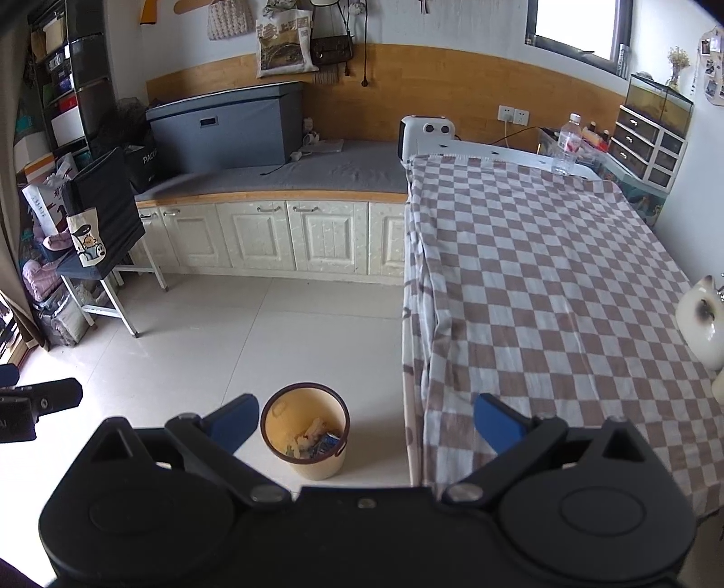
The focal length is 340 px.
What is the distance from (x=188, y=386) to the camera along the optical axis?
1.169 m

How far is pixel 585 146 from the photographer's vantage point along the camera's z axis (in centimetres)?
124.7

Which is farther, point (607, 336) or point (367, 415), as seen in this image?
point (367, 415)

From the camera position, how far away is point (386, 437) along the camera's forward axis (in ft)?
3.465

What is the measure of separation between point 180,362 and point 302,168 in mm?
971

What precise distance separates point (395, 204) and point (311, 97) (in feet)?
2.595

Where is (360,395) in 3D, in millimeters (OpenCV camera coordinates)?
(-31, 290, 1167)

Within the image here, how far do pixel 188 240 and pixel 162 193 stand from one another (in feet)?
0.928

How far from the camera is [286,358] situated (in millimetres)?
1280

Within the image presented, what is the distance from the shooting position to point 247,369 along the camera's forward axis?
4.065 ft

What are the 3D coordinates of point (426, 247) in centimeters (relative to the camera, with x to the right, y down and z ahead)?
(9.4, -10.9, 53.9)

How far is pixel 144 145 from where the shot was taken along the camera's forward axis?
120.3cm

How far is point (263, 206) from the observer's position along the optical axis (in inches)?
51.28

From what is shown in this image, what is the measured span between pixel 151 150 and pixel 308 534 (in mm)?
1786

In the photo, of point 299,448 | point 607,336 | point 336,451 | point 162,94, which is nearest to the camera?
point 607,336

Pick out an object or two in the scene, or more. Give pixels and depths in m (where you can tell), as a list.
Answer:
- table [543,281]: 0.509 m
- white cat-shaped ornament [702,321]

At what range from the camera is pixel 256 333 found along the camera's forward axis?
4.487 ft

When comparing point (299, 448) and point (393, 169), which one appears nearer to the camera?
point (299, 448)
